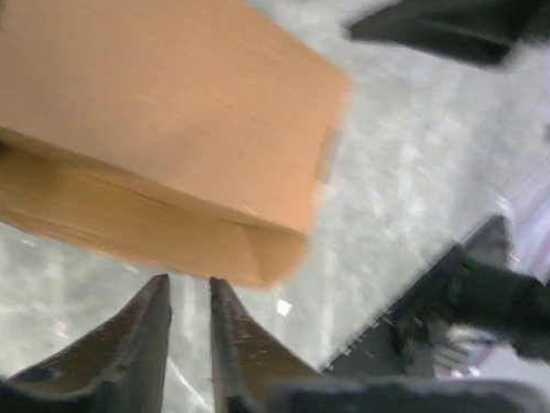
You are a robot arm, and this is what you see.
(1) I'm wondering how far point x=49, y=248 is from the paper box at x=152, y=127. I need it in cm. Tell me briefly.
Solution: Just about 8.4 centimetres.
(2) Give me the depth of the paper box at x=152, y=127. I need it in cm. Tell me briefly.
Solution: It's 19.8 centimetres away.
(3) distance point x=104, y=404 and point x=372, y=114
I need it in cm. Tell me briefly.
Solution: Somewhere around 34.2 centimetres.
